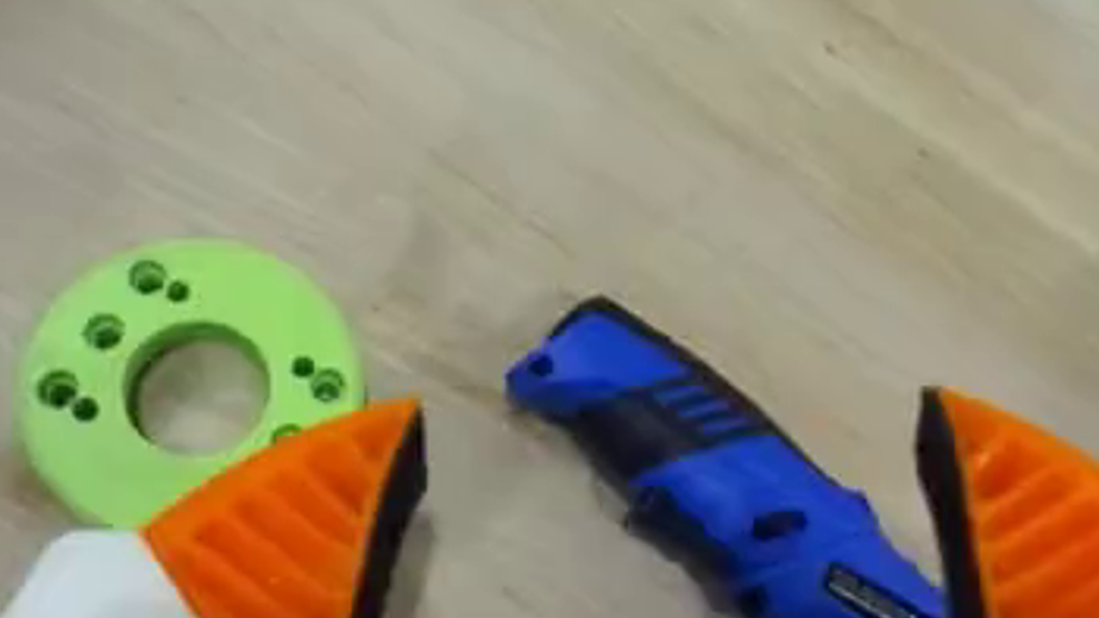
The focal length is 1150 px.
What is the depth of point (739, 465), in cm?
34.2
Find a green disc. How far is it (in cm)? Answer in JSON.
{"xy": [193, 290], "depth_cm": 32.1}
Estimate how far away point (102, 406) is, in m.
0.306
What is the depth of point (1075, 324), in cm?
44.1
